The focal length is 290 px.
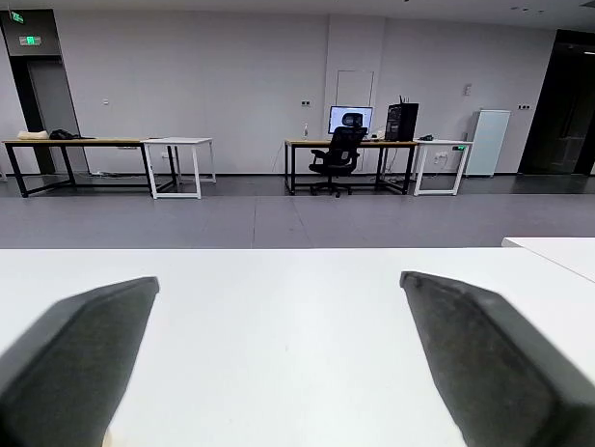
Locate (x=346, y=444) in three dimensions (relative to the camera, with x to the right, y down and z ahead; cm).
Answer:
(2.9, 12.8, 16.1)

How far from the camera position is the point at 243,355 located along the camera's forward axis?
0.719 ft

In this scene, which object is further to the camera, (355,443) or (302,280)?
(302,280)

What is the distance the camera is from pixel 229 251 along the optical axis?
38.5 centimetres

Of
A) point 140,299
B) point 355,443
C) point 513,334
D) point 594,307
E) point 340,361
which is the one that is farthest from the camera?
point 594,307

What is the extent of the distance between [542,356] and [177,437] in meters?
0.185

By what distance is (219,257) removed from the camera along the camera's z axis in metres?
0.371

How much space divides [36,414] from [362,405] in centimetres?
18.6

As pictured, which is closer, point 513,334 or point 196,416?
point 513,334

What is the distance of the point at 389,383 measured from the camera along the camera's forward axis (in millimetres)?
201

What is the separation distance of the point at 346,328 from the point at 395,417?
8.2cm

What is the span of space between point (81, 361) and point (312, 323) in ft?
0.709

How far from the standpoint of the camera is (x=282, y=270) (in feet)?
1.123

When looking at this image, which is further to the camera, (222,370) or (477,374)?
(222,370)

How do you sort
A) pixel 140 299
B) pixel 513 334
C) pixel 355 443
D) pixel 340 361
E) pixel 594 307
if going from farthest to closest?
pixel 594 307 → pixel 340 361 → pixel 355 443 → pixel 140 299 → pixel 513 334

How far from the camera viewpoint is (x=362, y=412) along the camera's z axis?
7.07 inches

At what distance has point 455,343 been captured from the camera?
2.72 inches

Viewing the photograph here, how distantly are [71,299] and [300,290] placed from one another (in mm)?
254

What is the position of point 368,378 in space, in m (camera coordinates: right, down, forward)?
(0.051, 0.112, 0.203)

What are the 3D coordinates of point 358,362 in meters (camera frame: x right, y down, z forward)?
(0.047, 0.107, 0.217)

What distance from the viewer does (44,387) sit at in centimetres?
4.7

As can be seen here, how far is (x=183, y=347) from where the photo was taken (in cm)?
22.6

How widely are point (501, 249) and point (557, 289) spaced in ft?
0.350
